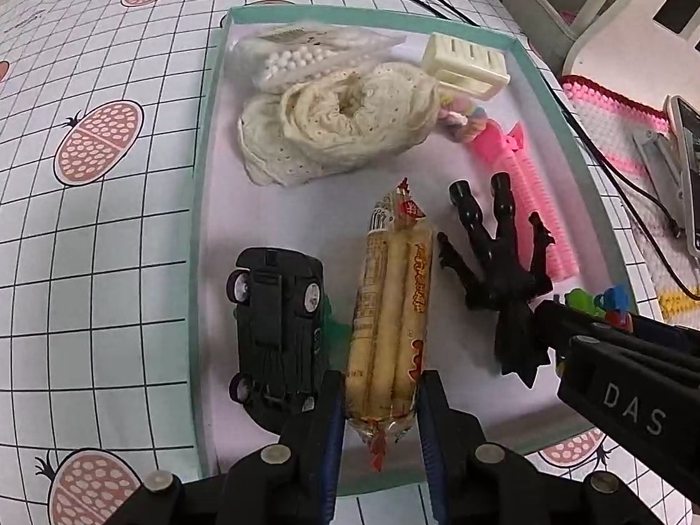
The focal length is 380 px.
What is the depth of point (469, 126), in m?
0.212
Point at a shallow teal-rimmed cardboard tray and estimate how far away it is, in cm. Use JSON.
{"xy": [201, 205], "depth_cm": 16.9}
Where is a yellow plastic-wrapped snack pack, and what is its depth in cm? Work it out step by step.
Location: (393, 317)
Edges: (353, 320), (426, 328)
Size in pixels = √((426 - 353)² + (328 - 320)²) = 73 px
Actual size ≈ 2.5 cm
Depth = focal length × actual size / size in pixels = 380 × 2.5 / 73 = 13.0 cm
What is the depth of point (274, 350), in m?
0.136
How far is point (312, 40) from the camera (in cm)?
18.2
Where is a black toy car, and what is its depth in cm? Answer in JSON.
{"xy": [276, 329], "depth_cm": 13.3}
